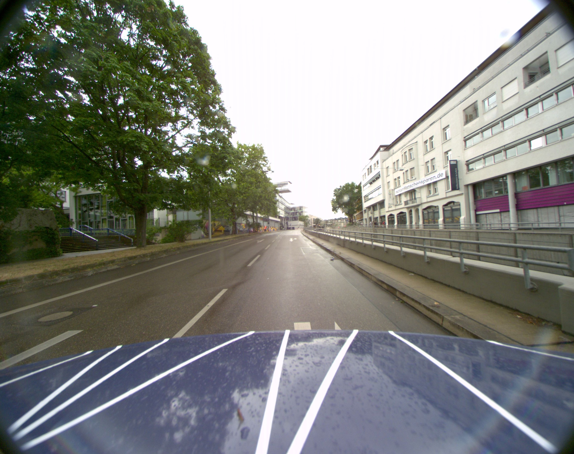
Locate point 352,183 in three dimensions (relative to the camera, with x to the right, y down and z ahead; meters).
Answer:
(25.38, -17.87, 79.32)

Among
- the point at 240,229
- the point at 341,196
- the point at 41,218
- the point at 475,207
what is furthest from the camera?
the point at 341,196

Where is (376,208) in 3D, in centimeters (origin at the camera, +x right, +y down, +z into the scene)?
(2470, -567, 5611)

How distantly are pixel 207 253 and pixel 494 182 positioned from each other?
109ft

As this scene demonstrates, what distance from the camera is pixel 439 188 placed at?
29.8m

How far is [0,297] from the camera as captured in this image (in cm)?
527

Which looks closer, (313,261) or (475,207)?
(313,261)

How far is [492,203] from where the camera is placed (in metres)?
23.1

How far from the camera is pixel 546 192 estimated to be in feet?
60.1

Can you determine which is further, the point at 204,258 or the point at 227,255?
the point at 227,255

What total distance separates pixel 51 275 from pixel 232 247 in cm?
1075

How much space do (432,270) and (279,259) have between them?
6.89 m

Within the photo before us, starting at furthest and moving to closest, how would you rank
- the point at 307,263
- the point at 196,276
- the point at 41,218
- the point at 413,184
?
the point at 413,184, the point at 41,218, the point at 307,263, the point at 196,276

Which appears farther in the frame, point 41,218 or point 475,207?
point 475,207

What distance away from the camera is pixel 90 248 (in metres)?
19.0

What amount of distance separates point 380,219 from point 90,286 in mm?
53781

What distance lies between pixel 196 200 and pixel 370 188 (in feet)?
155

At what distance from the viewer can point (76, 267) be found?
8344 mm

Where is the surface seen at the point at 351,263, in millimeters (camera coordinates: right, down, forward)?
(2460, 1327, 7832)

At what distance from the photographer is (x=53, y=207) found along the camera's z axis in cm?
3437

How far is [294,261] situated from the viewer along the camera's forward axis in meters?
9.57

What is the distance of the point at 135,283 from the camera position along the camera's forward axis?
21.9 ft

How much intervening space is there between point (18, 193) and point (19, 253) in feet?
29.4
